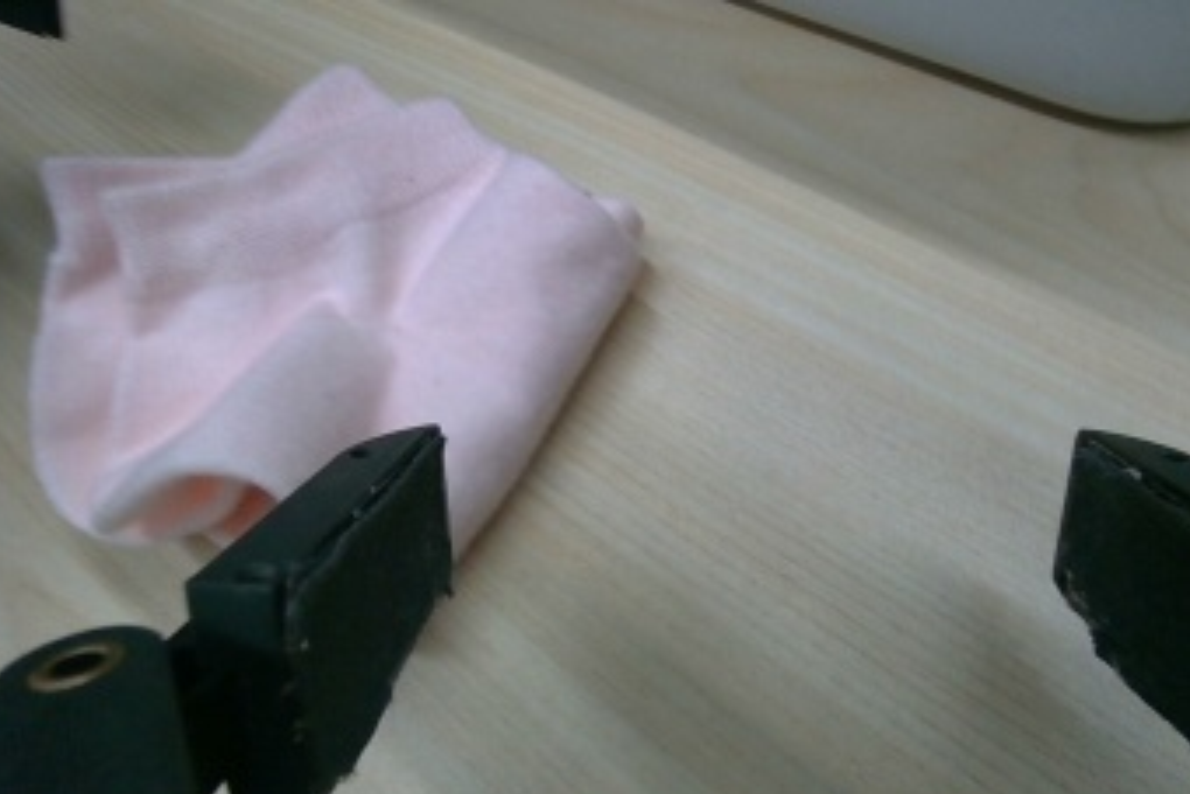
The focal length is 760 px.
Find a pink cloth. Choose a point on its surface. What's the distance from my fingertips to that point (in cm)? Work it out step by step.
Where the fingertips would meet: pixel (745, 463), depth ≈ 11.2 cm
Pink cloth: pixel (327, 288), depth ≈ 14.3 cm
Forward = object depth − fingertip depth = 14.3 − 11.2 = 3.1 cm
Right of the fingertips ≈ -7.6 cm
Down from the fingertips ≈ -3.1 cm
Total distance = √(forward² + right² + down²) = √(3.1² + (-7.6)² + (-3.1)²) = 8.8 cm
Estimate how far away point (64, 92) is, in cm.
22.0
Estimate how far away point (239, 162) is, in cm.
15.0
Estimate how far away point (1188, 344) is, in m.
0.131
